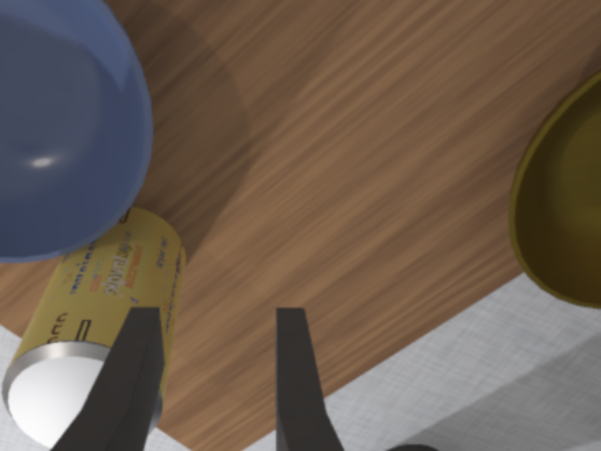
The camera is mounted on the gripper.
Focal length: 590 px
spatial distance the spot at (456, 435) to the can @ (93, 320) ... 316 millimetres
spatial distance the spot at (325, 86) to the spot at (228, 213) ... 88 millimetres
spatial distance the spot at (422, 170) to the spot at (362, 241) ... 54 millimetres
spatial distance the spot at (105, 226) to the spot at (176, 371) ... 155 millimetres
